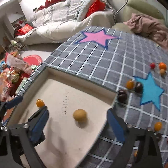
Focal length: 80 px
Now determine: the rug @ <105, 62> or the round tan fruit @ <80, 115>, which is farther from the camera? the rug
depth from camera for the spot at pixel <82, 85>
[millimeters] ~187 mm
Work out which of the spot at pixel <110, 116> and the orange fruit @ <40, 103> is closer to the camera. the spot at pixel <110, 116>
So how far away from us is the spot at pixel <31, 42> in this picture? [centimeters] ~150.1 cm
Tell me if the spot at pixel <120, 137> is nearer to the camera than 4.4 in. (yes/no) yes
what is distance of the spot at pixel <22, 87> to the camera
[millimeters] ~221 mm
